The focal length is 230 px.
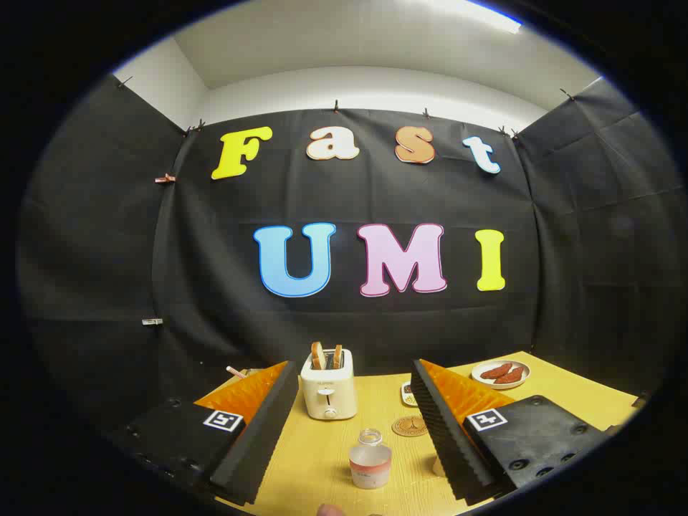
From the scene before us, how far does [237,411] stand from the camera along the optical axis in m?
0.07

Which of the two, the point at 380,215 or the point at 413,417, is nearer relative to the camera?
the point at 413,417

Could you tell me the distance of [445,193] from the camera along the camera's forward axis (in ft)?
2.94

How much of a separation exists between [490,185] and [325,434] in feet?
4.11

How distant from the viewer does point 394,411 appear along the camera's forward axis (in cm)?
43.9

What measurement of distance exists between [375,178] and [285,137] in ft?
1.51

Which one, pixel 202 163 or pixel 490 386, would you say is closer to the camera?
pixel 490 386

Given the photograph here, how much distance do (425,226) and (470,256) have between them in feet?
0.79

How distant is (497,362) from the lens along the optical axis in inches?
23.48

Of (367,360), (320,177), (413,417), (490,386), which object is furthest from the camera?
(320,177)

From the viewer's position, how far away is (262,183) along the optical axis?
858 mm

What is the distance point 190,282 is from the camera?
0.78 m

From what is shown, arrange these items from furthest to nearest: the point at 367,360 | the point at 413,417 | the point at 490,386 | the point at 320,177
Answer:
the point at 320,177 → the point at 367,360 → the point at 490,386 → the point at 413,417

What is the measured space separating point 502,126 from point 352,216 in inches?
51.12

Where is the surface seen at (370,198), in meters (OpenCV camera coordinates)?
(0.097, -0.259, 0.866)

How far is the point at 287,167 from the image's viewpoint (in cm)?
87.3

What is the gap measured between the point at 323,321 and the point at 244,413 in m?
0.74

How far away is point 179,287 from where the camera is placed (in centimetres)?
77.3

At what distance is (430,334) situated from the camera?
800 mm

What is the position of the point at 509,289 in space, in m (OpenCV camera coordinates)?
(0.733, 0.153, 0.852)

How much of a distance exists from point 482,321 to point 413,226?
1.770ft

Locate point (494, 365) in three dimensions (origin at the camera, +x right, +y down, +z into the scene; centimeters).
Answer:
(49.7, 40.9, 58.8)
